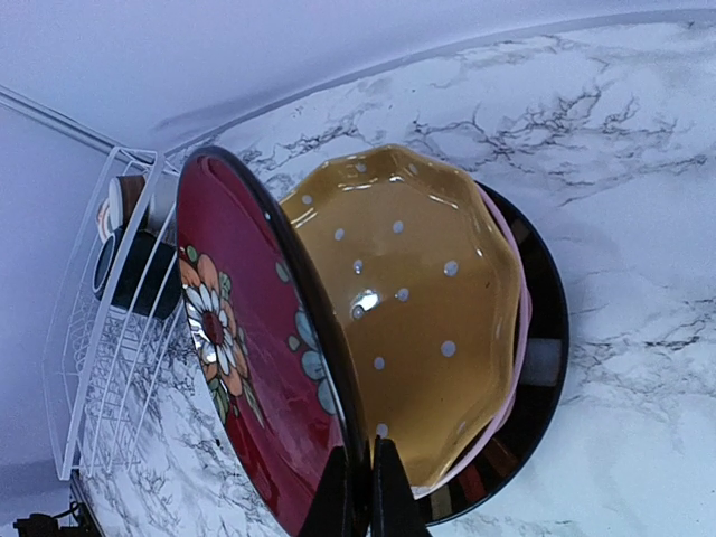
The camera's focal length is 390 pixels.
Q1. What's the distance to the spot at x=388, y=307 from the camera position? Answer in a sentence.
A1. Relative to the camera, the spot at x=388, y=307 sits at a depth of 194 mm.

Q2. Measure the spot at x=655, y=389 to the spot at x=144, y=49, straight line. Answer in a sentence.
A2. The spot at x=655, y=389 and the spot at x=144, y=49 sit about 591 mm from each other.

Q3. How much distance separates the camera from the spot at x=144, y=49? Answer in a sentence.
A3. Relative to the camera, the spot at x=144, y=49 sits at a depth of 394 mm.

